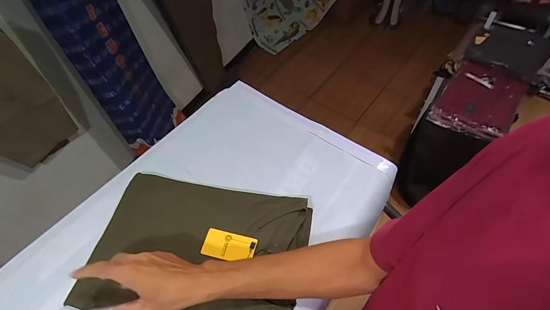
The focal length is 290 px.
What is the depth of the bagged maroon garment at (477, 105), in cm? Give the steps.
Edges: (444, 88), (515, 117)
Actual size ≈ 32.2 cm
Size in pixels = √((515 − 444)² + (117 − 88)²) = 77 px
Distance = focal length × actual size ÷ size in pixels = 290 × 32.2 ÷ 77 = 121.3 cm
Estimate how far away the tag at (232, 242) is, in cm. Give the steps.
Edges: (204, 240), (254, 252)
Actual size ≈ 8.8 cm
Size in pixels = √((254 − 204)² + (252 − 240)²) = 51 px
Distance = focal length × actual size ÷ size in pixels = 290 × 8.8 ÷ 51 = 50.0 cm
